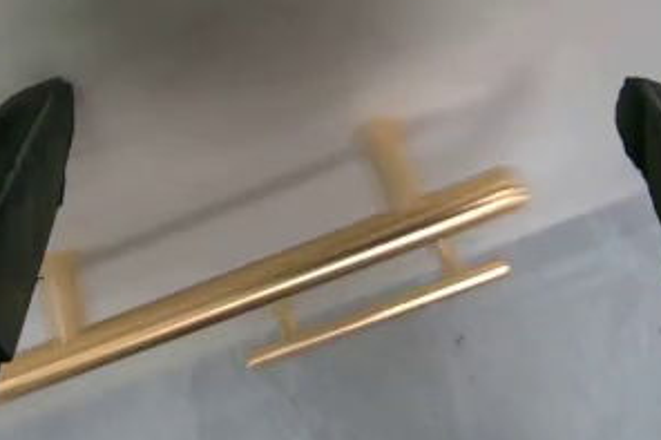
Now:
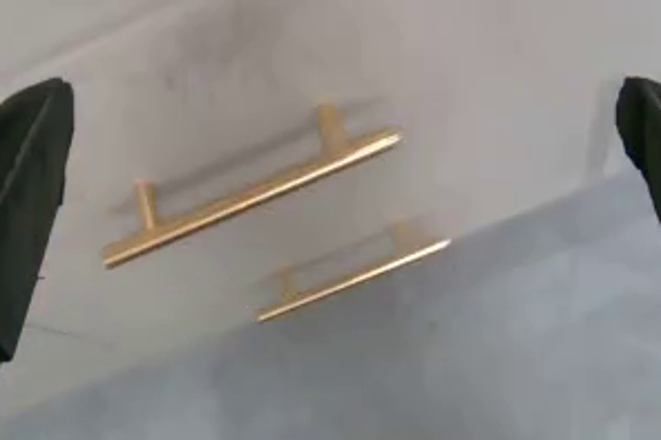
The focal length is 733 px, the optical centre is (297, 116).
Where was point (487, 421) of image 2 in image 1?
out of view
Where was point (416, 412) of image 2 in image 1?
out of view
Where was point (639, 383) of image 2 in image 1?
out of view
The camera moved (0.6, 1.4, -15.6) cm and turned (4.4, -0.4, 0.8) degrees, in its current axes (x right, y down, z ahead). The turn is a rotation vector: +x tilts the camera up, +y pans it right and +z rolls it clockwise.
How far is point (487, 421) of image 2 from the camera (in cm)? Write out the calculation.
In image 1: out of view, so can't triangulate
Estimated depth ≈ 70.2 cm
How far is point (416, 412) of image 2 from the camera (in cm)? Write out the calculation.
In image 1: out of view, so can't triangulate
Estimated depth ≈ 72.3 cm
